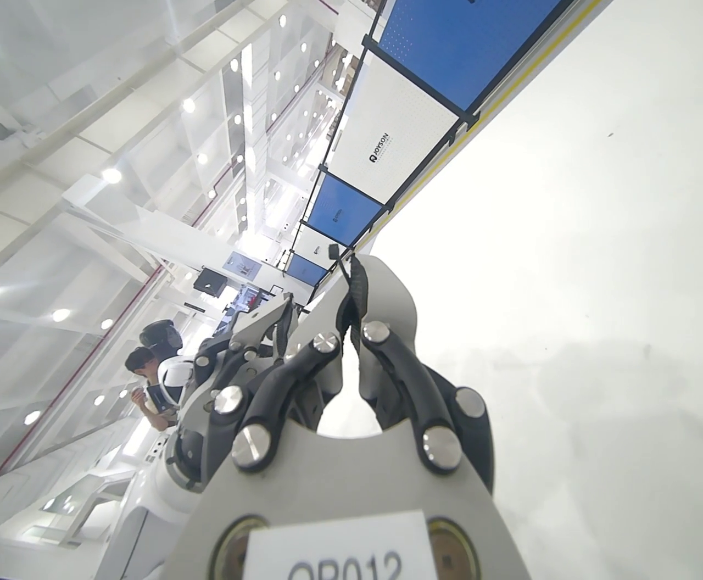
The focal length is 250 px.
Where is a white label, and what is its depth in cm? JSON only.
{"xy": [335, 544], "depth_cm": 4.7}
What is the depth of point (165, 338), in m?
1.503
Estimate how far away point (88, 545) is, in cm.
365.2
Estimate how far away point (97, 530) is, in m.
3.803
